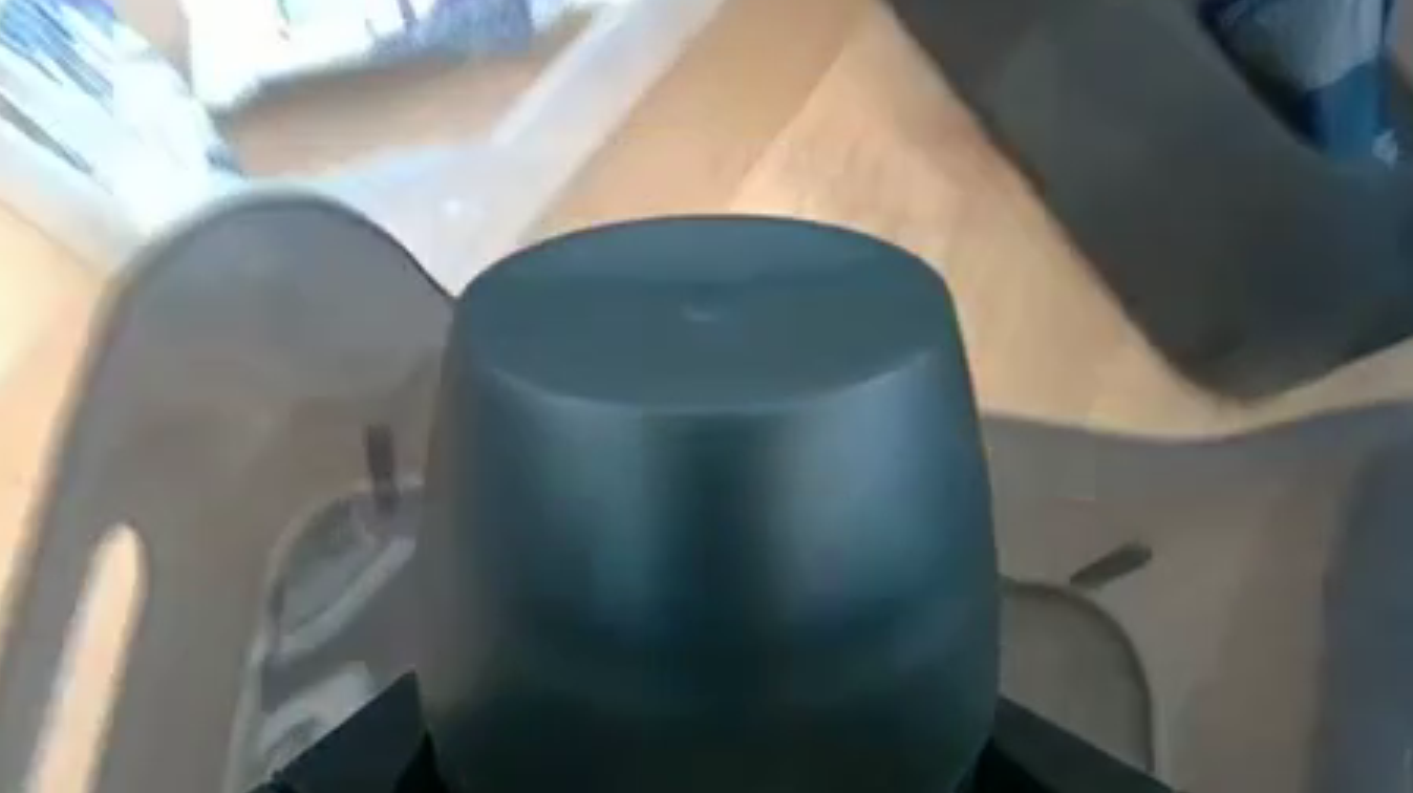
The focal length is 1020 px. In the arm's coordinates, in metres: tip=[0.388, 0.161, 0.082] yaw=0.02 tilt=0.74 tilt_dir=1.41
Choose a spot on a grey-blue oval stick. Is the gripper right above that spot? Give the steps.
Grey-blue oval stick: pixel (709, 542)
Going straight down, the gripper lands at: (694, 697)
Error right in the image ≈ -0.010 m
Error up in the image ≈ 0.001 m
Image right, in the arm's axes = (cos(yaw), sin(yaw)) = (cos(0.02), sin(0.02)) = (1.000, 0.020)
Image up, in the arm's axes = (-sin(yaw), cos(yaw)) = (-0.020, 1.000)
Move = error right × image right + error up × image up = -0.010 × (1.000, 0.020) + 0.001 × (-0.020, 1.000) = (-0.010, 0.001) m
Goal = tip + move = (0.388, 0.161) + (-0.010, 0.001) = (0.378, 0.162) m
Distance to move = √((-0.010)² + 0.001²) = 0.010 m
Lined up (within 0.02 m)? 0.010 < 0.02, so yes
